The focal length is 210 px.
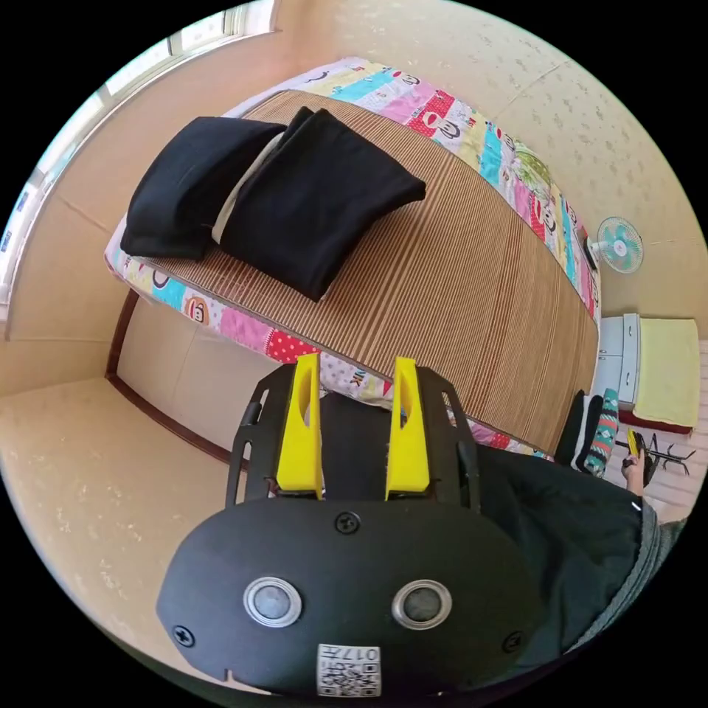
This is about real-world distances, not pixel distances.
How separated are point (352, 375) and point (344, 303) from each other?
0.122 m

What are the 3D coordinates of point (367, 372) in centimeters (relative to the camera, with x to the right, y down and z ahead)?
(1.5, 2.1, 35.6)

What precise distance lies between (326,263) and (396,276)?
156 mm

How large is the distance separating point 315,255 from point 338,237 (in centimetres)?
4.0

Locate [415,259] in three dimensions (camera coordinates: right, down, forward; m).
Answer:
(0.110, -0.196, 0.366)

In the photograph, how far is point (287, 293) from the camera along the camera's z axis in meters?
0.320

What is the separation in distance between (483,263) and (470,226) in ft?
0.333

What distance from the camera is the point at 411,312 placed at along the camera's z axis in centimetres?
36.7

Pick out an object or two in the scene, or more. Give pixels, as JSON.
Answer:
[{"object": "cartoon-print sheet", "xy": [509, 158]}]

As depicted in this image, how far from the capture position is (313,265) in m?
0.253

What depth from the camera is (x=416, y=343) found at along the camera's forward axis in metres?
0.371

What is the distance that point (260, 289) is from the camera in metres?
0.310

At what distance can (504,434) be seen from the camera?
44.8 cm

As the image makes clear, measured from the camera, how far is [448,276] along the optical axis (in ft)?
1.262

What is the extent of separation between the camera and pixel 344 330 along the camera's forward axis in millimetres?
341
